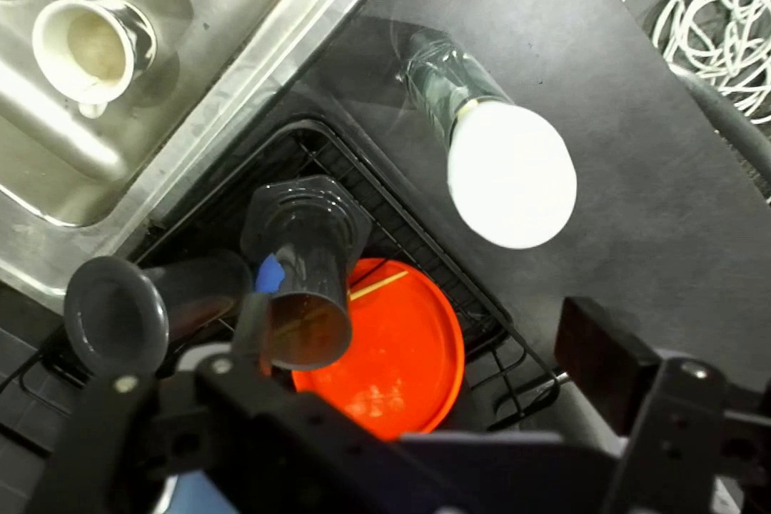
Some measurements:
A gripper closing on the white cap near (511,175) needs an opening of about 55 mm.
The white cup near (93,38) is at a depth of 487 mm.
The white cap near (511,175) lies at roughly 221 mm from the camera.
